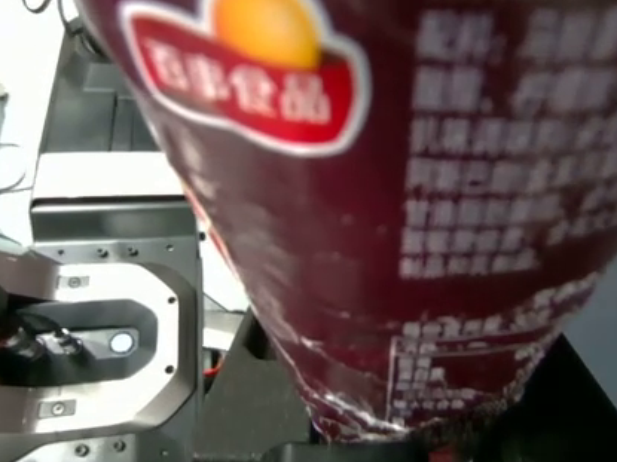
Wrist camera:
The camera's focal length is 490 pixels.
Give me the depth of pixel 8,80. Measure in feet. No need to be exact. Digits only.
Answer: 5
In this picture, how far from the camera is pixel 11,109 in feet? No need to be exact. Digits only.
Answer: 5
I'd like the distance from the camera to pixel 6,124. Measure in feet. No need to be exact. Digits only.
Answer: 5
